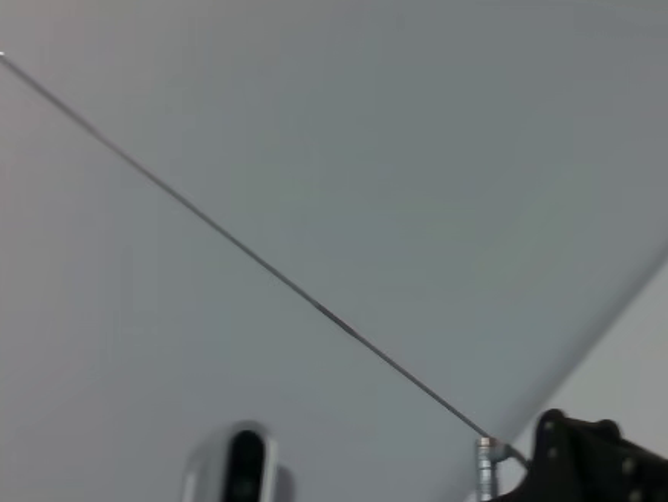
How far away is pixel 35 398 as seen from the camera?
2.421 ft

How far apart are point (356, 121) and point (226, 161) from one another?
0.354ft

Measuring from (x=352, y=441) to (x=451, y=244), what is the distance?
0.19 m

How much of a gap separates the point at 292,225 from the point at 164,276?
10.8 centimetres

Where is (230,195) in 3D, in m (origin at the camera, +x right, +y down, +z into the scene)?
(-0.082, -0.044, 0.735)

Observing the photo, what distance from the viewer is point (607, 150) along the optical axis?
77.3cm

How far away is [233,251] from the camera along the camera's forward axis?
29.21 inches

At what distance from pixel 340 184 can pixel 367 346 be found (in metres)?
0.14

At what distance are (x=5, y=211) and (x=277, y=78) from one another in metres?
0.23

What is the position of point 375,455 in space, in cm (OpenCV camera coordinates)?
(3.5, 17.3, 78.5)

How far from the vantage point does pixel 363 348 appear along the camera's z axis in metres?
0.77

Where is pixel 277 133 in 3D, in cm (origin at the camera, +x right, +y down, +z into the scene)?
(-4.5, -9.2, 73.3)

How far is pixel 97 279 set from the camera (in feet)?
2.40

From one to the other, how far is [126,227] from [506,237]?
30.9 centimetres

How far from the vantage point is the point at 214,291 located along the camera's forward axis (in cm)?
74.5

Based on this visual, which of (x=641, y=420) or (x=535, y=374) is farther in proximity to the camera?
(x=535, y=374)

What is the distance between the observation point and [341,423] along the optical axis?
2.549 ft

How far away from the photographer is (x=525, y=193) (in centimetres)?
76.9

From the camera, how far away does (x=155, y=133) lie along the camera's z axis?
0.72 metres
